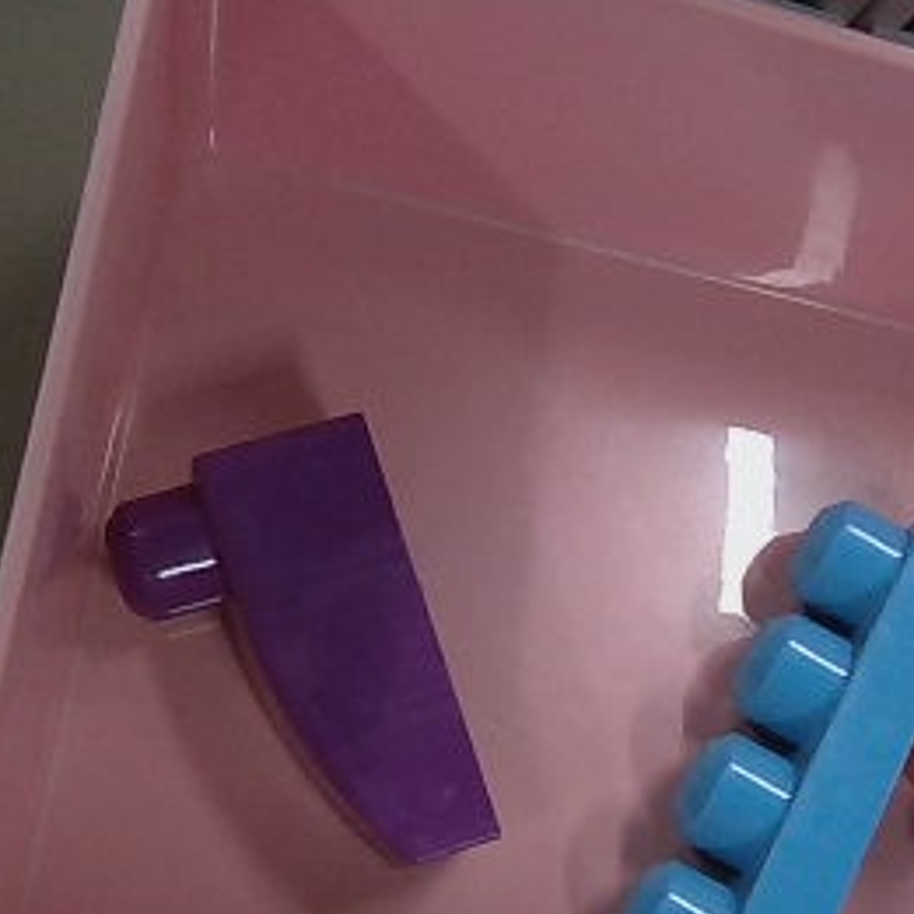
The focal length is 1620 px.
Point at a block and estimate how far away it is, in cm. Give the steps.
Pixel: (782, 803)
Opposite edges: (739, 733), (887, 797)
Span in the image = √((887 − 739)² + (797 − 733)²) = 161 px
Actual span ≈ 3.5 cm
Distance = focal length × actual span / span in the image = 1620 × 3.5 / 161 = 35.2 cm
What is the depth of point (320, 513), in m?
0.34
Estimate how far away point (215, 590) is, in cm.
33.4
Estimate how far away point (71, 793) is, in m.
0.34
